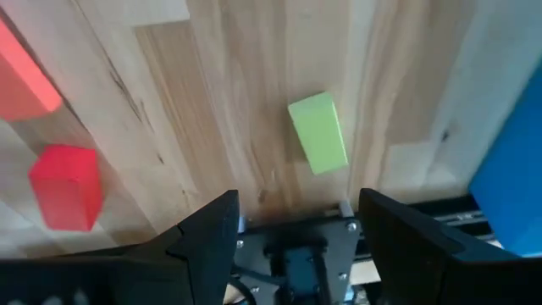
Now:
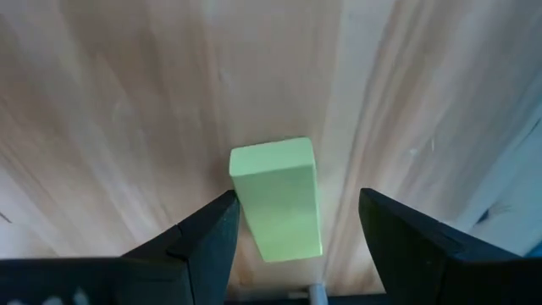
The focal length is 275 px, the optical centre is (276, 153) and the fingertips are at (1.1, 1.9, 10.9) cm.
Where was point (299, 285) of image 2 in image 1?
[332, 203]
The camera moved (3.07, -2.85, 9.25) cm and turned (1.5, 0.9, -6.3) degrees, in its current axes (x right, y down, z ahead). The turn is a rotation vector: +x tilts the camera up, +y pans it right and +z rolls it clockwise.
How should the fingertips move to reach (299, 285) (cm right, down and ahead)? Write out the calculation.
Same point in image 1: (332, 203)
Lens distortion: small
Without the rotation = (332, 203) rotated by (-1.5, -0.9, 6.3) degrees = (322, 216)
Disparity in y = 216 - 285 = -69 px
Pixels from centre = 216 - 153 = 63 px
Depth = (focal length * move down - pixels from centre * move ahead) / disparity = (275 * (-2.85) - 63 * 9.25) / (-69) = (-783.75 - 582.75) / (-69) = -1366.5 / (-69) = 19.8 cm
Right of the camera ≈ 1.6 cm
Down from the camera ≈ 9.7 cm
From the fingertips = (right, down, depth) - fingertips = (1.6, 9.7, 19.8) - (1.1, 1.9, 10.9) = (0.5, 7.8, 8.9) cm
Between the fingers? no
